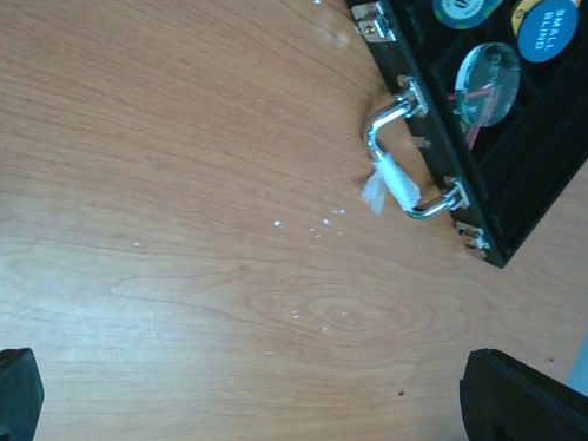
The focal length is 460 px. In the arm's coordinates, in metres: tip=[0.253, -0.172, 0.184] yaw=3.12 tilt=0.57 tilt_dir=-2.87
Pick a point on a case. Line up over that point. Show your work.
Case: at (500, 185)
Where the gripper would land: (76, 199)
Error right in the image ~ 0.334 m
Error up in the image ~ -0.027 m, after correcting for the viewing angle (in raw pixels, the point is above the landing spot)
Image right, in the arm's axes = (cos(yaw), sin(yaw)) = (cos(3.12), sin(3.12)) = (-1.000, 0.022)
Image up, in the arm's axes = (-sin(yaw), cos(yaw)) = (-0.022, -1.000)
Move = error right * image right + error up * image up = 0.334 * (-1.000, 0.022) + (-0.027) * (-0.022, -1.000) = (-0.333, 0.034) m
Target = tip + move = (0.253, -0.172) + (-0.333, 0.034) = (-0.080, -0.138) m
Length of the move = sqrt((-0.333)**2 + 0.034**2) = 0.335 m
Lined up to begin with (within 0.02 m)? 0.335 >= 0.02, so no
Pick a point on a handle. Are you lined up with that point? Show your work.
Handle: at (410, 103)
Where the gripper would land: (76, 199)
Error right in the image ~ 0.209 m
Error up in the image ~ 0.045 m
Image right, in the arm's axes = (cos(yaw), sin(yaw)) = (cos(3.12), sin(3.12)) = (-1.000, 0.022)
Image up, in the arm's axes = (-sin(yaw), cos(yaw)) = (-0.022, -1.000)
Move = error right * image right + error up * image up = 0.209 * (-1.000, 0.022) + 0.045 * (-0.022, -1.000) = (-0.210, -0.040) m
Target = tip + move = (0.253, -0.172) + (-0.210, -0.040) = (0.043, -0.212) m
Length of the move = sqrt((-0.210)**2 + (-0.040)**2) = 0.214 m
Lined up (within 0.02 m)? 0.214 >= 0.02, so no
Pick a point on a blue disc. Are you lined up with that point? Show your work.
Blue disc: at (549, 26)
Where the gripper would land: (76, 199)
Error right in the image ~ 0.356 m
Error up in the image ~ 0.100 m
Image right, in the arm's axes = (cos(yaw), sin(yaw)) = (cos(3.12), sin(3.12)) = (-1.000, 0.022)
Image up, in the arm's axes = (-sin(yaw), cos(yaw)) = (-0.022, -1.000)
Move = error right * image right + error up * image up = 0.356 * (-1.000, 0.022) + 0.100 * (-0.022, -1.000) = (-0.358, -0.092) m
Target = tip + move = (0.253, -0.172) + (-0.358, -0.092) = (-0.105, -0.264) m
Length of the move = sqrt((-0.358)**2 + (-0.092)**2) = 0.370 m
Lined up (within 0.02 m)? 0.370 >= 0.02, so no
